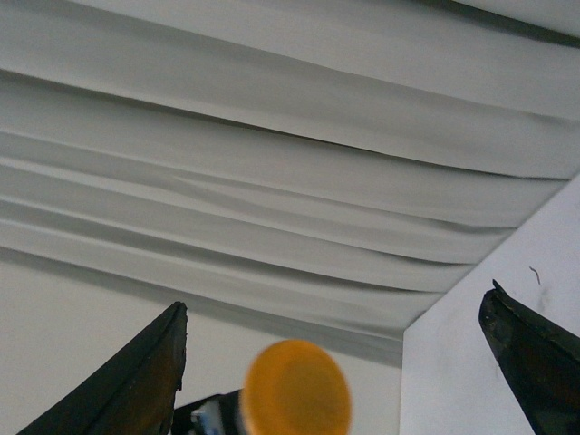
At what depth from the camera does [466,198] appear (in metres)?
0.482

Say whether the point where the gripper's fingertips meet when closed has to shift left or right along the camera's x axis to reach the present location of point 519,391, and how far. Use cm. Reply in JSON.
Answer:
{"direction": "right", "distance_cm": 4.6}

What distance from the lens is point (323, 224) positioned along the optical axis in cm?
57.6

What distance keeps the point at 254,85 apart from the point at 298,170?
0.424 ft

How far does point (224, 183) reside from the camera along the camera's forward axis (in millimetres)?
529

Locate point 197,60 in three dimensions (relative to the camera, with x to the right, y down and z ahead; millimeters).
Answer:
(-96, -166, 368)

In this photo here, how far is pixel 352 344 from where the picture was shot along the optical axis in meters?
0.907

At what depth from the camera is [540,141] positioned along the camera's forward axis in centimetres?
39.2

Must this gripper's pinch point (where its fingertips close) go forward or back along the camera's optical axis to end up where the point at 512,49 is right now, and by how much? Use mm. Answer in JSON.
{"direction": "forward", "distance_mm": 205}

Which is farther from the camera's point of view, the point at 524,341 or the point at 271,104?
the point at 271,104

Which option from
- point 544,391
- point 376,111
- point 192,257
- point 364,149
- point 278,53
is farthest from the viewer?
point 192,257

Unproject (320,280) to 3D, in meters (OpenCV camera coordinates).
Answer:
(0.061, 0.119, 0.737)

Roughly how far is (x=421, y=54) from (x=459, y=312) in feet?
1.661

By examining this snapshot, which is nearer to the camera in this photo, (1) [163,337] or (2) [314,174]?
(1) [163,337]

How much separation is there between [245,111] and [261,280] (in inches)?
17.45

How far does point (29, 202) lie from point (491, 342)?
793mm

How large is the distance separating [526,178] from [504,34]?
211 mm

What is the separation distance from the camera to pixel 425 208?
1.653ft

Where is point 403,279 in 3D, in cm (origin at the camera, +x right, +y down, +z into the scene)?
(21.8, 11.1, 69.5)

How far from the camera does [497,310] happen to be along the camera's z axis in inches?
3.56

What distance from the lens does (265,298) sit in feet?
2.780

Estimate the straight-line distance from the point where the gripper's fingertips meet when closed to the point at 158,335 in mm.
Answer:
42

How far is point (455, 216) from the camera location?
1.683 feet

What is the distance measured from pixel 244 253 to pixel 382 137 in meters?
0.370

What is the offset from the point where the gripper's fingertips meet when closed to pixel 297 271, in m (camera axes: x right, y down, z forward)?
(0.006, 0.076, 0.619)

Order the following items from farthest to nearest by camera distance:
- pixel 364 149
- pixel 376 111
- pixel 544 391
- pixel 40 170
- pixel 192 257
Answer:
pixel 192 257
pixel 40 170
pixel 364 149
pixel 376 111
pixel 544 391
